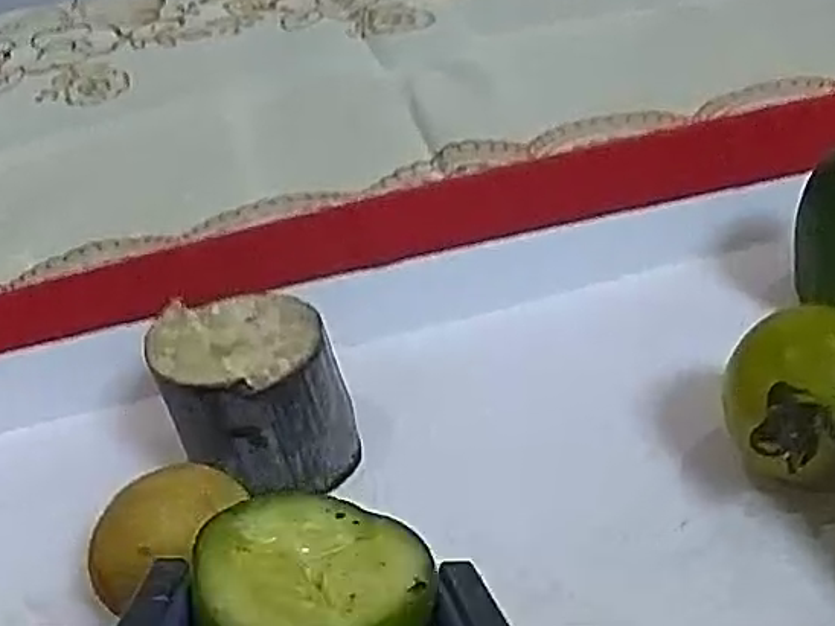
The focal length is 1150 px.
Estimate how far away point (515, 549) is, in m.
0.21
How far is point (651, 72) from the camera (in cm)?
36.0
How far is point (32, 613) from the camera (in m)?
0.21
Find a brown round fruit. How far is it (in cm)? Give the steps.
Position in the image: (148, 527)
Opposite edges: (90, 588), (210, 467)
Size in pixels = sqrt((210 - 90)^2 + (588 - 467)^2) = 170 px
Physical size: about 3.0 cm
Depth = focal length * physical size / size in pixels = 1150 * 3.0 / 170 = 20.3 cm
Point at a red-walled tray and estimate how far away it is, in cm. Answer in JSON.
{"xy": [383, 235], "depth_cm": 25.7}
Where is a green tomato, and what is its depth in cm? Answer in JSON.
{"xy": [808, 392], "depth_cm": 18.5}
